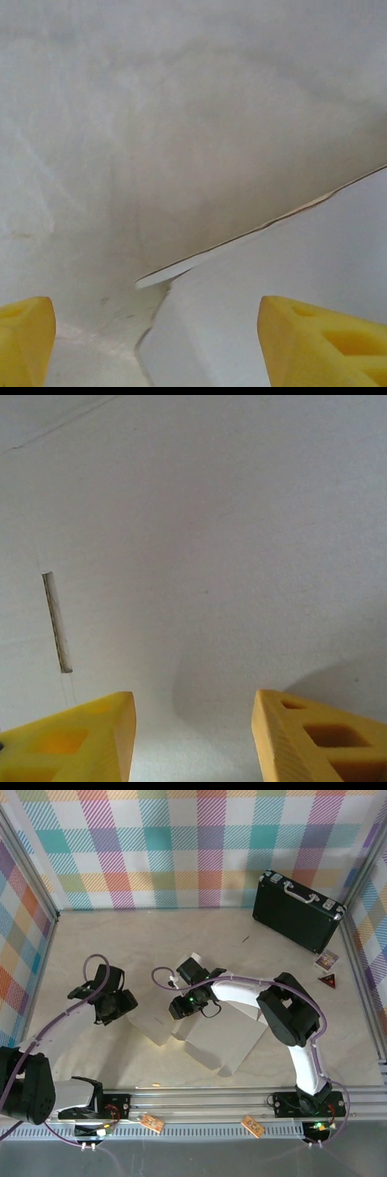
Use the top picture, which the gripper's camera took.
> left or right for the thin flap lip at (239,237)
From what I can see, right.
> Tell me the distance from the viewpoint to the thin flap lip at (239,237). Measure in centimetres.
17.2cm, roughly.
